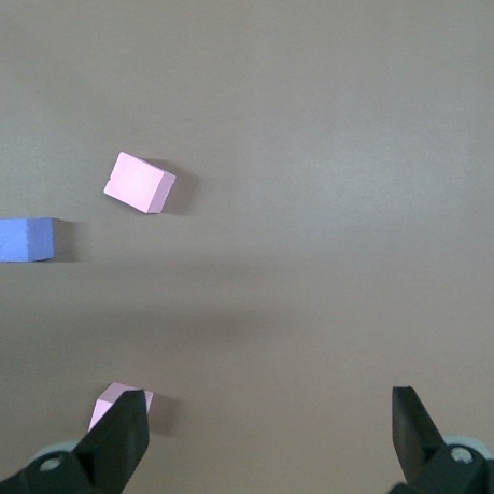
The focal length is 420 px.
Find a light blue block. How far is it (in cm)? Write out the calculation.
Location: (10, 239)
Endpoints: (17, 219), (18, 262)
Size in the image = sqrt((18 - 17)**2 + (262 - 219)**2) = 43 px
True size ~ 5.7 cm
Distance = focal length * true size / size in the image = 420 * 5.7 / 43 = 55.7 cm
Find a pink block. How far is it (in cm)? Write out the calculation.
Location: (141, 185)
Endpoints: (112, 172), (166, 196)
Size in the image = sqrt((166 - 112)**2 + (196 - 172)**2) = 59 px
True size ~ 7.5 cm
Distance = focal length * true size / size in the image = 420 * 7.5 / 59 = 53.4 cm
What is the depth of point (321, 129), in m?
0.599
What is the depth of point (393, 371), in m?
0.631
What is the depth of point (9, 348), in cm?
62.1
